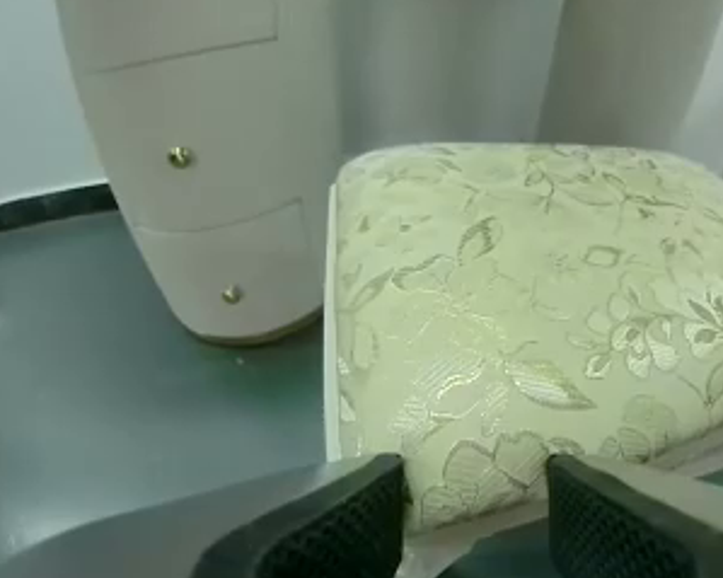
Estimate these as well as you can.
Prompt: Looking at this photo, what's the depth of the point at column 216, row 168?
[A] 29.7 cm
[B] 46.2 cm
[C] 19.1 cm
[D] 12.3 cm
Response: [B] 46.2 cm

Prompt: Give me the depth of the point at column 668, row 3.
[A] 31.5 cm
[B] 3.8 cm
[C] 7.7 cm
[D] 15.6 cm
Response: [A] 31.5 cm

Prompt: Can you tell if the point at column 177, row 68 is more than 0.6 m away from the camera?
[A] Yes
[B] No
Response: [B] No

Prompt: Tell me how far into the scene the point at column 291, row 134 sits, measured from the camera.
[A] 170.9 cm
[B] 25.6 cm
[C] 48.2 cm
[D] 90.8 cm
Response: [C] 48.2 cm

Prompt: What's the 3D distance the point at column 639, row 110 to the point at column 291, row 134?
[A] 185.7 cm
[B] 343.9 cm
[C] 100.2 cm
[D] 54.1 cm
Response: [D] 54.1 cm

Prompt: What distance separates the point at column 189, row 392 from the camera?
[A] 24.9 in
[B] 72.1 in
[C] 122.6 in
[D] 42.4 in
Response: [A] 24.9 in

